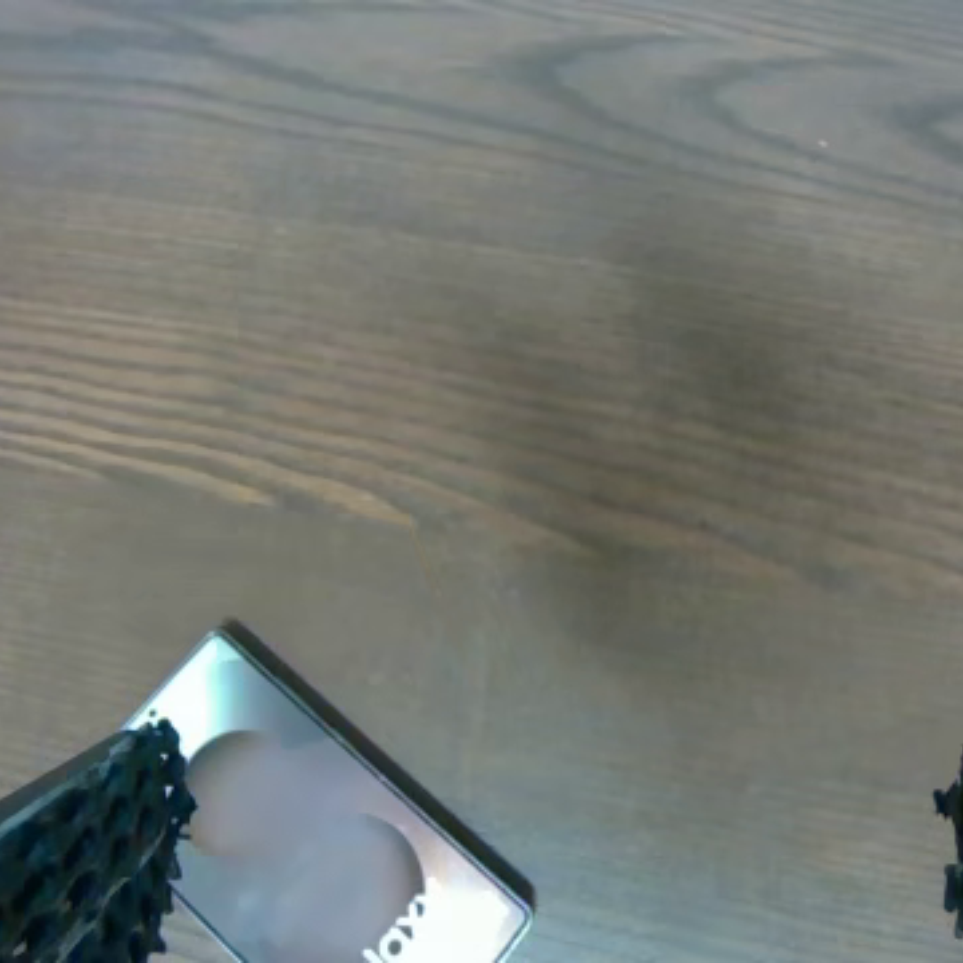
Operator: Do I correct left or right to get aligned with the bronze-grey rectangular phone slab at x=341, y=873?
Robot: Left.
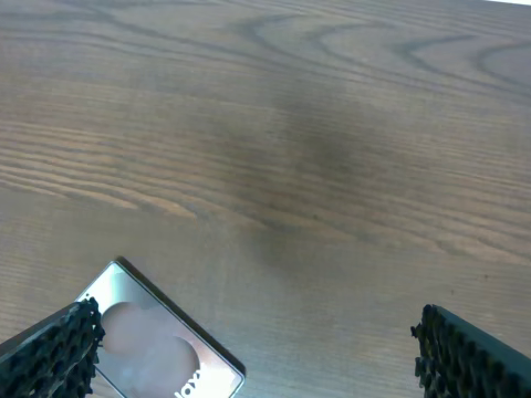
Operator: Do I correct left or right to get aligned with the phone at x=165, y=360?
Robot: Left.
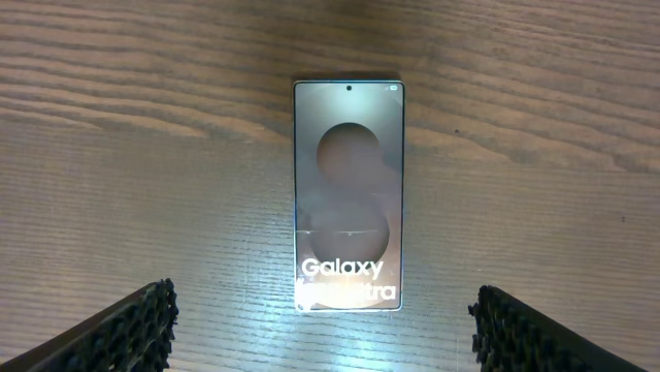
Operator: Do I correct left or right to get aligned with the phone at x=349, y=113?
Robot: Right.
